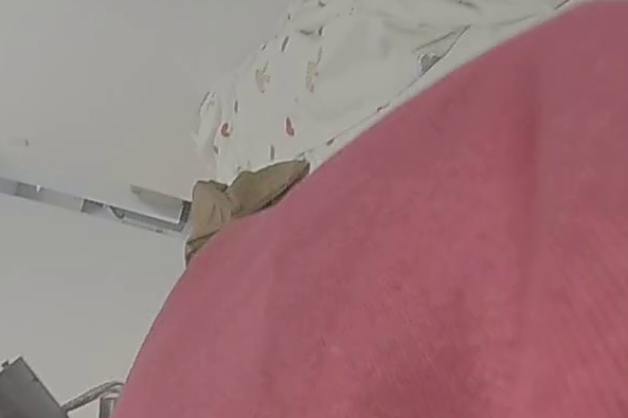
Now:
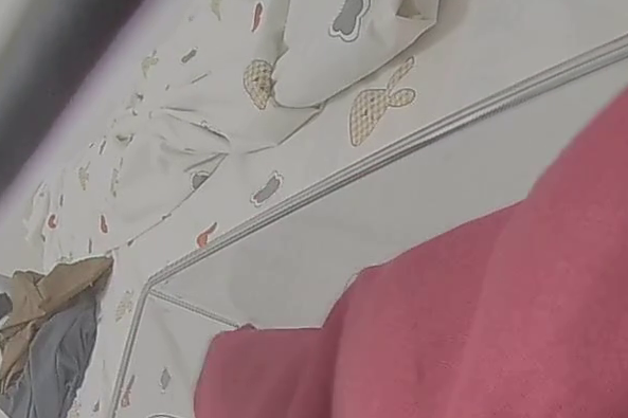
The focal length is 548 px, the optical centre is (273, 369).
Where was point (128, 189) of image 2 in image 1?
[333, 81]
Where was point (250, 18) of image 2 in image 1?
out of view
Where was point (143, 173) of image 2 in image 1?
[355, 59]
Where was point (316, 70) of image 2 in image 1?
out of view
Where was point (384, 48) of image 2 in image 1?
out of view
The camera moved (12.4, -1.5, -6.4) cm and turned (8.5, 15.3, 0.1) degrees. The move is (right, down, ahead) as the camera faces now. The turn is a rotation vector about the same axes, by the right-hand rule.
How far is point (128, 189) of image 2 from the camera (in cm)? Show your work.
Same point in image 1: (333, 81)
Lens distortion: too large to triangulate
Depth by eye: about 91.8 cm
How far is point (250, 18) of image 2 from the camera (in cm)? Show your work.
Same point in image 1: out of view, so can't triangulate
Depth by eye: about 66.0 cm
